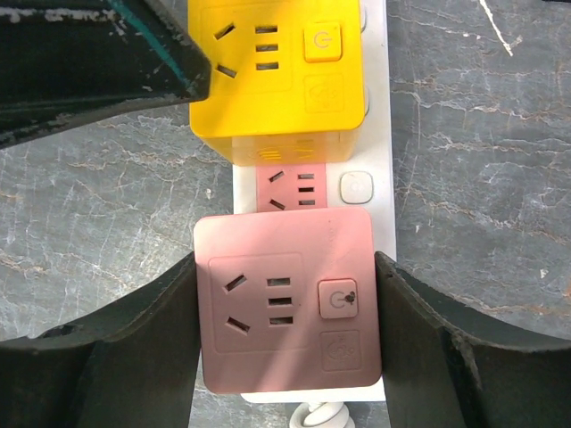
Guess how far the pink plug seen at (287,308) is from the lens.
123 millimetres.

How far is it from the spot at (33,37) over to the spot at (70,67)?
9 millimetres.

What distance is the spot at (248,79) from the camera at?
128 millimetres.

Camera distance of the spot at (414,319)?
93 millimetres.

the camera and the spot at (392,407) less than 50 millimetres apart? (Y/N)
N.

